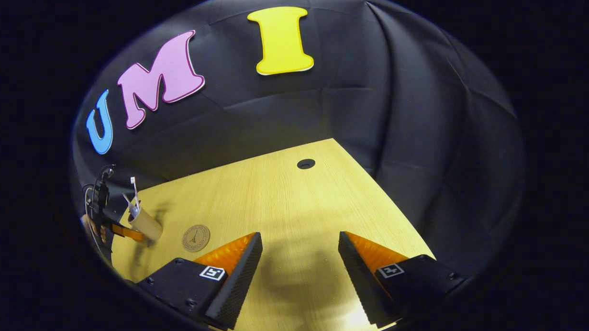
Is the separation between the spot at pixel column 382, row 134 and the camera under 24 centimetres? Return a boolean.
False
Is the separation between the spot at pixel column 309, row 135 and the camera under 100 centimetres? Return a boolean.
True
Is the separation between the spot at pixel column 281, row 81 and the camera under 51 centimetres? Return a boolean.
True
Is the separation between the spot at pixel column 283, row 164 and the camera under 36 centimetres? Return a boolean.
False
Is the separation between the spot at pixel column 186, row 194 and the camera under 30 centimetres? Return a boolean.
False
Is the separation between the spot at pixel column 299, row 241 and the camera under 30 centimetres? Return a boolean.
True
